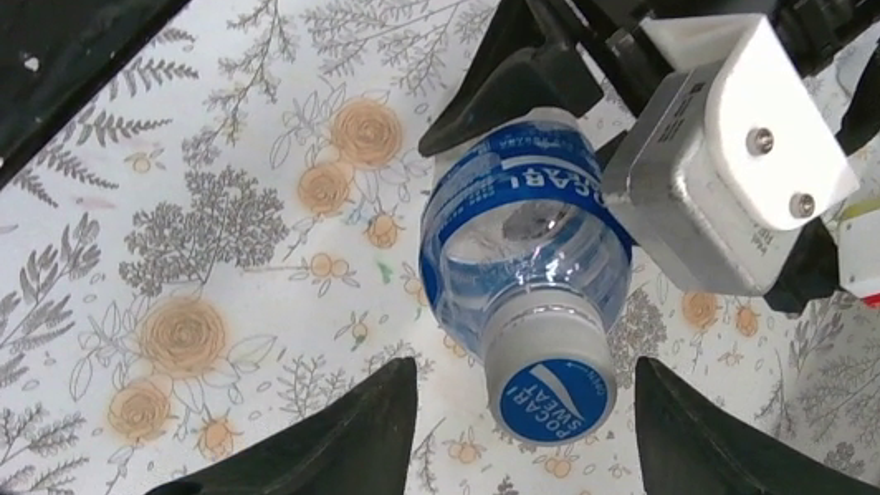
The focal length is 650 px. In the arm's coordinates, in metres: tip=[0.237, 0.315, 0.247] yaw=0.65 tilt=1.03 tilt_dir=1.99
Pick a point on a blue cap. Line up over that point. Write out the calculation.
Blue cap: pixel (559, 396)
Going straight down, the gripper lands at: (523, 373)
Error right in the image ≈ 0.006 m
Error up in the image ≈ -0.004 m
Image right, in the arm's axes = (cos(yaw), sin(yaw)) = (cos(0.65), sin(0.65)) = (0.796, 0.605)
Image up, in the arm's axes = (-sin(yaw), cos(yaw)) = (-0.605, 0.796)
Move = error right × image right + error up × image up = 0.006 × (0.796, 0.605) + (-0.004) × (-0.605, 0.796) = (0.007, 0.000) m
New position = tip + move = (0.237, 0.315) + (0.007, 0.000) = (0.244, 0.315) m
Length of the move = √(0.007² + 0.000²) = 0.007 m
Lined up before moving (within 0.02 m)? 0.007 < 0.02, so yes
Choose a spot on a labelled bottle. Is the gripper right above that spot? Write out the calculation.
Labelled bottle: pixel (526, 227)
Going straight down, the gripper lands at: (523, 373)
Error right in the image ≈ 0.006 m
Error up in the image ≈ 0.038 m
Image right, in the arm's axes = (cos(yaw), sin(yaw)) = (cos(0.65), sin(0.65)) = (0.796, 0.605)
Image up, in the arm's axes = (-sin(yaw), cos(yaw)) = (-0.605, 0.796)
Move = error right × image right + error up × image up = 0.006 × (0.796, 0.605) + 0.038 × (-0.605, 0.796) = (-0.018, 0.034) m
New position = tip + move = (0.237, 0.315) + (-0.018, 0.034) = (0.219, 0.349) m
Length of the move = √((-0.018)² + 0.034²) = 0.038 m
Lined up (within 0.02 m)? 0.038 ≥ 0.02, so no
